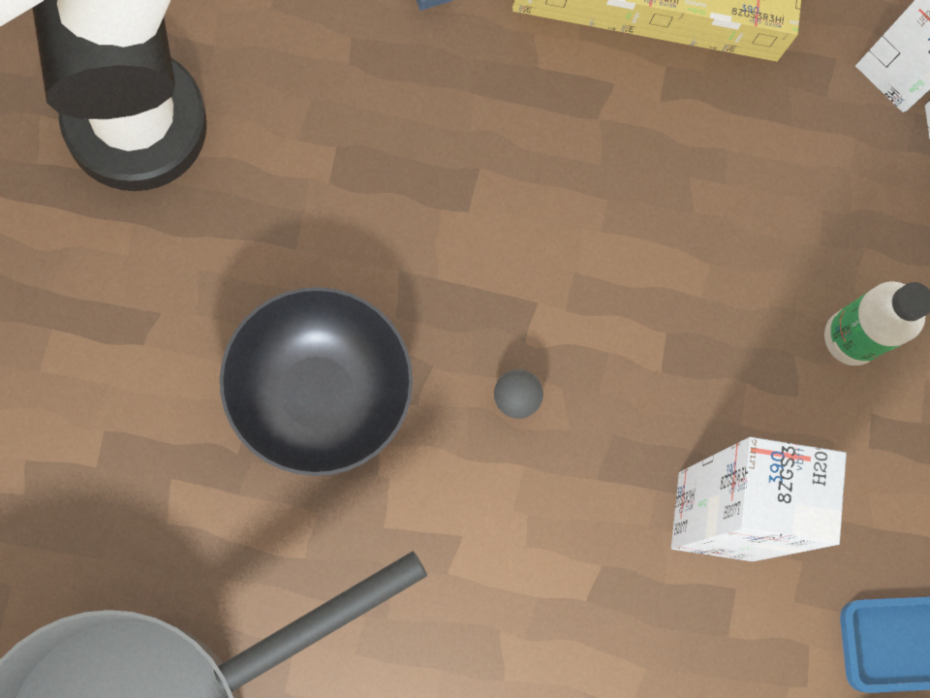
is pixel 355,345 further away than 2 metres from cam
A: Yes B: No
B
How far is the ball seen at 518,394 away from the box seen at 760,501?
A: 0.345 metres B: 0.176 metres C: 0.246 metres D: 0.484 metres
C
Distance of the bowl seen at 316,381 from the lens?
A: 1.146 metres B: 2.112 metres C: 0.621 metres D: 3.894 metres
A
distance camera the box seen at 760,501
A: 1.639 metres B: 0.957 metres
B
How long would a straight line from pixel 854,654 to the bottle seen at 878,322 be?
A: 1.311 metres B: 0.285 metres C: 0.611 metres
B
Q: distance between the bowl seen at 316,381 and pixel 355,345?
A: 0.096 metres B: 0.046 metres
B
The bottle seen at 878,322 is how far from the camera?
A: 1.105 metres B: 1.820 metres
A
